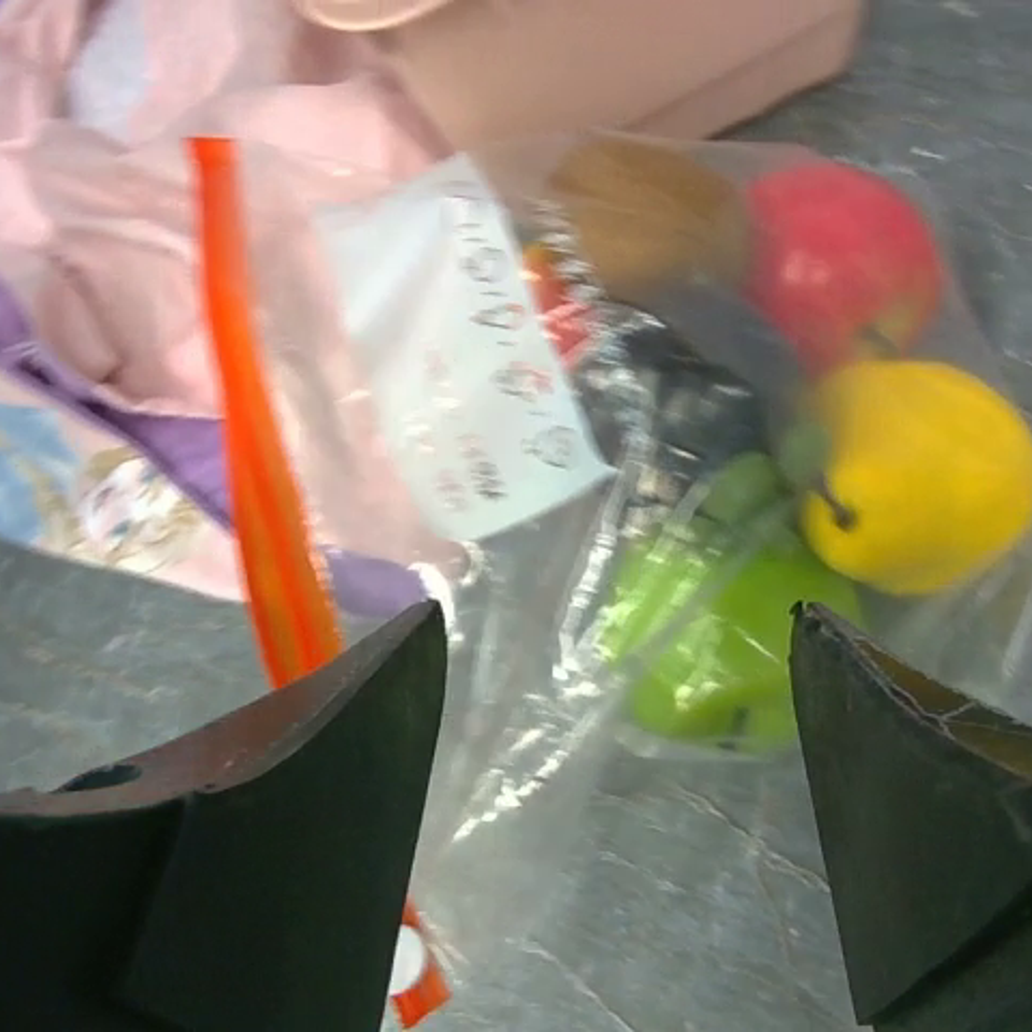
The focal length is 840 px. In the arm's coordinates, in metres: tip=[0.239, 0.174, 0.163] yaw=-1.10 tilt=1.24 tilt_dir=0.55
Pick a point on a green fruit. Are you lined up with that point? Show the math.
Green fruit: pixel (708, 686)
Spot straight below the gripper: (686, 682)
Gap right in the picture ≈ 0.006 m
Gap up in the picture ≈ -0.002 m
Picture right, in the arm's axes = (cos(yaw), sin(yaw)) = (cos(-1.10), sin(-1.10)) = (0.454, -0.891)
Picture up, in the arm's axes = (-sin(yaw), cos(yaw)) = (0.891, 0.454)
Move = gap right × picture right + gap up × picture up = 0.006 × (0.454, -0.891) + (-0.002) × (0.891, 0.454) = (0.001, -0.006) m
Target = tip + move = (0.239, 0.174) + (0.001, -0.006) = (0.240, 0.168) m
Distance to move = √(0.001² + (-0.006)²) = 0.006 m
Lined up (within 0.02 m)? 0.006 < 0.02, so yes
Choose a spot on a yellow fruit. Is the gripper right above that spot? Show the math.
Yellow fruit: pixel (934, 489)
Spot straight below the gripper: (686, 682)
Gap right in the picture ≈ 0.068 m
Gap up in the picture ≈ 0.046 m
Picture right, in the arm's axes = (cos(yaw), sin(yaw)) = (cos(-1.10), sin(-1.10)) = (0.454, -0.891)
Picture up, in the arm's axes = (-sin(yaw), cos(yaw)) = (0.891, 0.454)
Move = gap right × picture right + gap up × picture up = 0.068 × (0.454, -0.891) + 0.046 × (0.891, 0.454) = (0.072, -0.040) m
Target = tip + move = (0.239, 0.174) + (0.072, -0.040) = (0.311, 0.134) m
Distance to move = √(0.072² + (-0.040)²) = 0.082 m
Lined up (within 0.02 m)? 0.082 ≥ 0.02, so no
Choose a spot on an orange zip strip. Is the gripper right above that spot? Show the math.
Orange zip strip: pixel (289, 600)
Spot straight below the gripper: (686, 682)
Gap right in the picture ≈ -0.080 m
Gap up in the picture ≈ 0.012 m
Picture right, in the arm's axes = (cos(yaw), sin(yaw)) = (cos(-1.10), sin(-1.10)) = (0.454, -0.891)
Picture up, in the arm's axes = (-sin(yaw), cos(yaw)) = (0.891, 0.454)
Move = gap right × picture right + gap up × picture up = -0.080 × (0.454, -0.891) + 0.012 × (0.891, 0.454) = (-0.026, 0.077) m
Target = tip + move = (0.239, 0.174) + (-0.026, 0.077) = (0.213, 0.251) m
Distance to move = √((-0.026)² + 0.077²) = 0.081 m
Lined up (within 0.02 m)? 0.081 ≥ 0.02, so no
